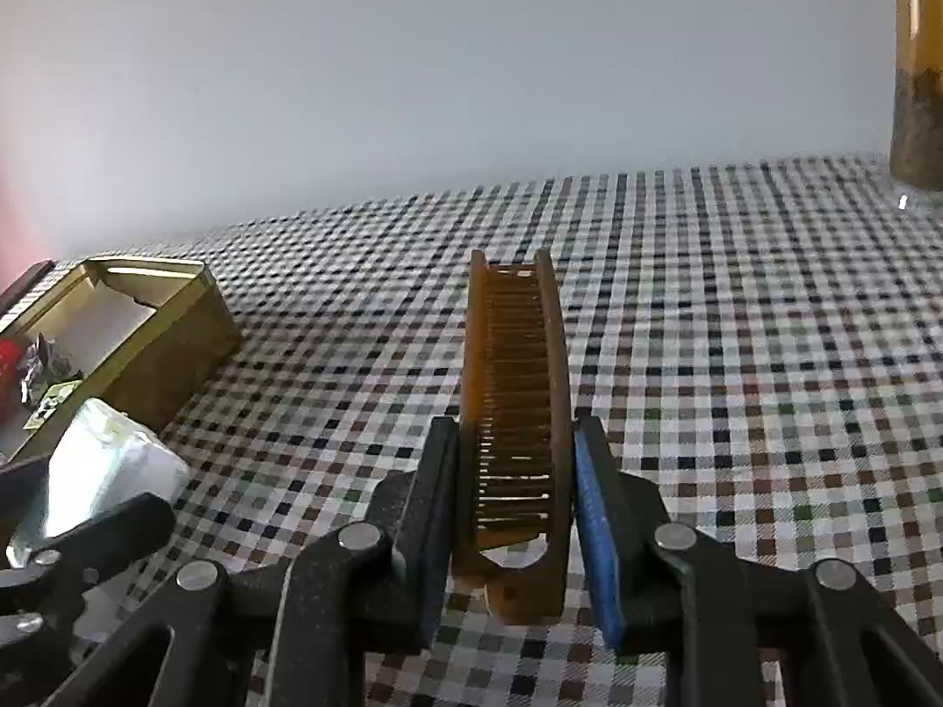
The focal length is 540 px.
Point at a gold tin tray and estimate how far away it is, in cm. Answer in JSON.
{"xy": [189, 333], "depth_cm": 24.7}
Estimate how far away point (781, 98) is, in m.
0.338
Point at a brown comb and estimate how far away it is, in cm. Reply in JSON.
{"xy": [515, 400], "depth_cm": 11.9}
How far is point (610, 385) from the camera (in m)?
0.209
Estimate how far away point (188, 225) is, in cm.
48.2
